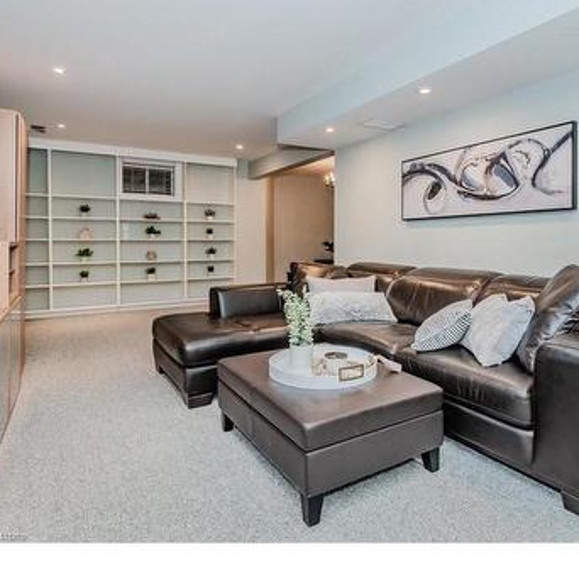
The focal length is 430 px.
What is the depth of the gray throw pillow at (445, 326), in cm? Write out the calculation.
Endpoints: (410, 346), (472, 309)
Real size ≈ 40.1 cm
Apparent size = √((472 - 410)² + (346 - 309)²) = 72 px
Depth = focal length · real size / apparent size = 430 · 40.1 / 72 = 239.5 cm
